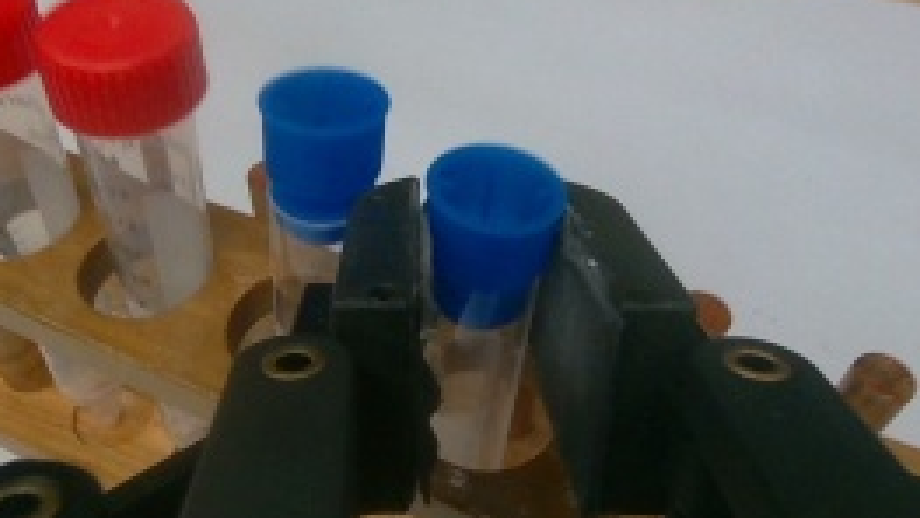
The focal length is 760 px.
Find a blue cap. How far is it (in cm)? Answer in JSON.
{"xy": [494, 194], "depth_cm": 8.6}
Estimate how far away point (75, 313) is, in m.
0.12
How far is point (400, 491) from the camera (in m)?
0.08
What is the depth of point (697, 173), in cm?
26.6
